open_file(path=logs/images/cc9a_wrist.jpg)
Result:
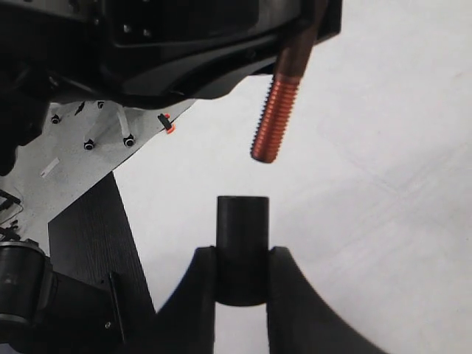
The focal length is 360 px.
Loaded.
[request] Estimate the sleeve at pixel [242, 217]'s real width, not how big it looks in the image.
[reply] 0.016 m.
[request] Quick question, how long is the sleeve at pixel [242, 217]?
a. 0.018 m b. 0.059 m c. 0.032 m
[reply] c
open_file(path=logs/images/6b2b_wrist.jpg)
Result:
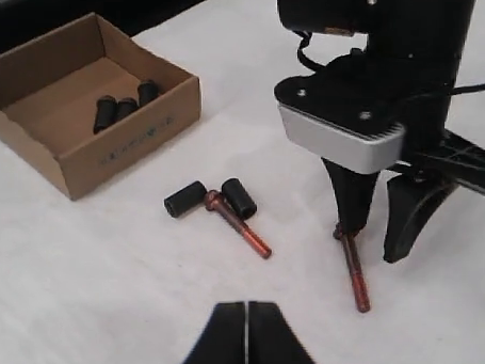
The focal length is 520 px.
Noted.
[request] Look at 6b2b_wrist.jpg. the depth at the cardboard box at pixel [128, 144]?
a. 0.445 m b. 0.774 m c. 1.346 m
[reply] a
